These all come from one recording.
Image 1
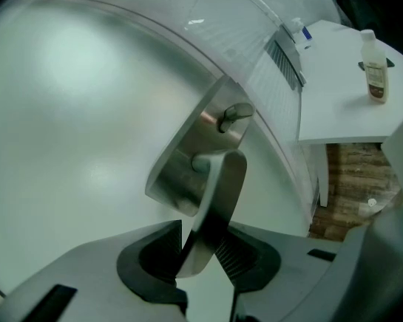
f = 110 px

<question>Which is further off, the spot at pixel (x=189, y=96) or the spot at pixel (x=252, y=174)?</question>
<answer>The spot at pixel (x=252, y=174) is the farther one.</answer>
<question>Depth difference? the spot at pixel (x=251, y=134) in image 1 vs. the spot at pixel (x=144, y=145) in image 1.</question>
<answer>The spot at pixel (x=251, y=134) in image 1 sits 80 mm further back.</answer>
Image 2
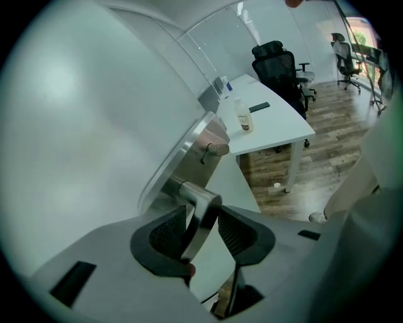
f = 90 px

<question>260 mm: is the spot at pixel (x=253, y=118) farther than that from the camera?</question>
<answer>Yep</answer>
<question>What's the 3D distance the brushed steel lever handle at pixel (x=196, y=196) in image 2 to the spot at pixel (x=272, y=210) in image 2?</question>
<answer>Straight line: 1034 mm.</answer>
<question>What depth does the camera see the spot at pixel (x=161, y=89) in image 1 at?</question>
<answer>About 141 mm from the camera.</answer>
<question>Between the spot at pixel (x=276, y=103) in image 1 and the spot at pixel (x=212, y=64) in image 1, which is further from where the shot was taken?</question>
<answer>The spot at pixel (x=276, y=103) in image 1 sits farther back.</answer>
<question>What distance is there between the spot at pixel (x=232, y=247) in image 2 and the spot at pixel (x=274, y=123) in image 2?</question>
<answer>Approximately 560 mm.</answer>
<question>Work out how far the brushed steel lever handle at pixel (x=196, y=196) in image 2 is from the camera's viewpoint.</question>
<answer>Roughly 85 mm.</answer>
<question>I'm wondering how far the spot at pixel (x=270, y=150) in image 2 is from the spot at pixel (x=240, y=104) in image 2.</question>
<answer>Best guess: 1018 mm.</answer>
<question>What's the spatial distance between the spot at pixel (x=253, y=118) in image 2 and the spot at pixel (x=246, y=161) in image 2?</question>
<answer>Estimated: 807 mm.</answer>
